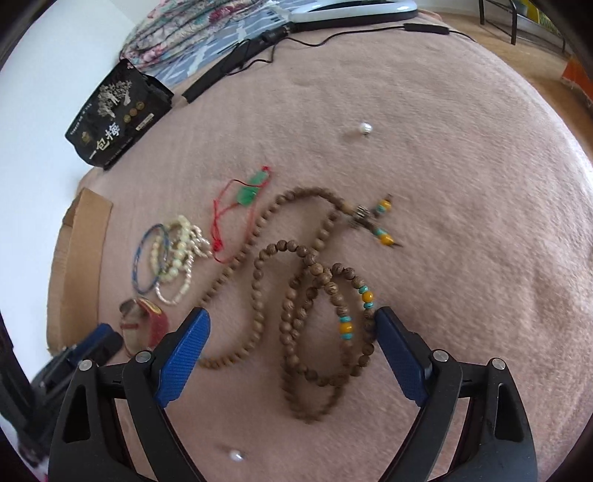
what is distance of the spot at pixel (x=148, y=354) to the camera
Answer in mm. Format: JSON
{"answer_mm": 69}
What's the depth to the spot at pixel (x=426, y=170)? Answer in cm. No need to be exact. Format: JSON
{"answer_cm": 12}
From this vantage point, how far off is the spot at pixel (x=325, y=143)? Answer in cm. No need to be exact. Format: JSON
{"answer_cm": 15}
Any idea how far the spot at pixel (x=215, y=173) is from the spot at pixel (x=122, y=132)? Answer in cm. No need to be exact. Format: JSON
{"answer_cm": 33}
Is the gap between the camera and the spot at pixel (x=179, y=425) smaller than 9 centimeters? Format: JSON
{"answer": false}
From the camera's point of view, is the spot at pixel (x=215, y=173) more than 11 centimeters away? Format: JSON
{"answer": true}
